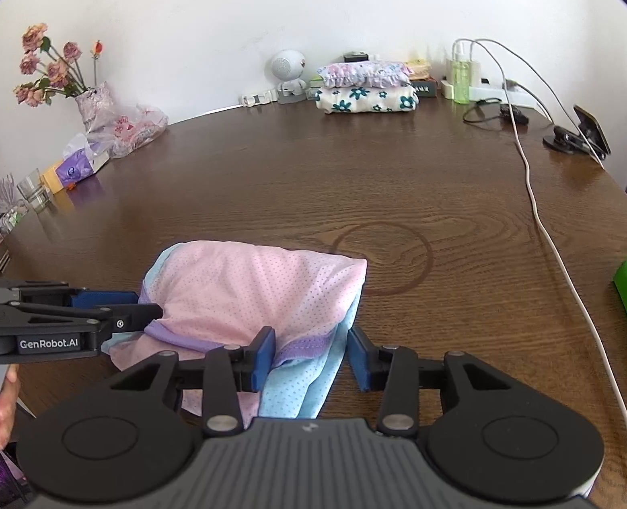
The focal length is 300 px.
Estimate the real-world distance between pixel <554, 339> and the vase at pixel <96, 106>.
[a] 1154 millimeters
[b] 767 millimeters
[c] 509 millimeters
a
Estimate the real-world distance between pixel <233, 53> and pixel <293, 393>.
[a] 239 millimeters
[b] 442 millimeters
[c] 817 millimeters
c
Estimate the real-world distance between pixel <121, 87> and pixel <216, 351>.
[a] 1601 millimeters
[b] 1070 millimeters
b
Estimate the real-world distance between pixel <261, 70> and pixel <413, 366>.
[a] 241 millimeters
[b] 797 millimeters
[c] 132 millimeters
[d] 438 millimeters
b
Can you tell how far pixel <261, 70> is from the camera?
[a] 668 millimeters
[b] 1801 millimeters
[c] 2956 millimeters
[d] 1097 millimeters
a
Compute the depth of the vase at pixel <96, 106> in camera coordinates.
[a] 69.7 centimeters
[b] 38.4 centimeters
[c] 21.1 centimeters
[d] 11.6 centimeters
a
